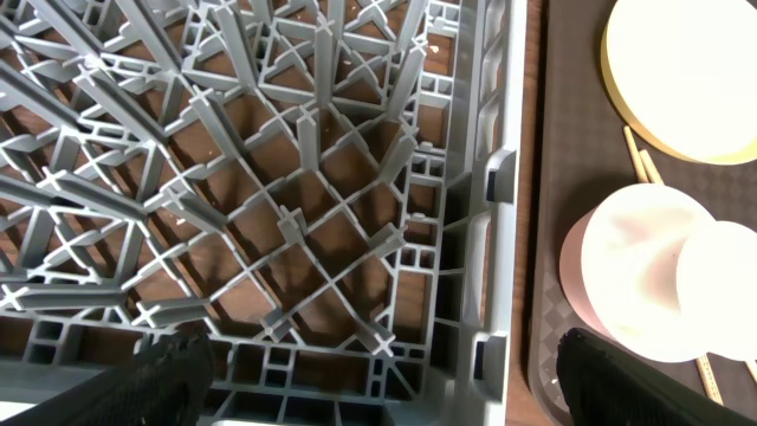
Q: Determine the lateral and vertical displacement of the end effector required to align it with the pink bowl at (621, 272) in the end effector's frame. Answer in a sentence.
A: The alignment correction needed for the pink bowl at (621, 272) in the tool frame is 150 mm right and 66 mm down.
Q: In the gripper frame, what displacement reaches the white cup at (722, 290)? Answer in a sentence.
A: The fingertips will meet the white cup at (722, 290) after a gripper-frame move of 189 mm right, 58 mm down and 100 mm forward.
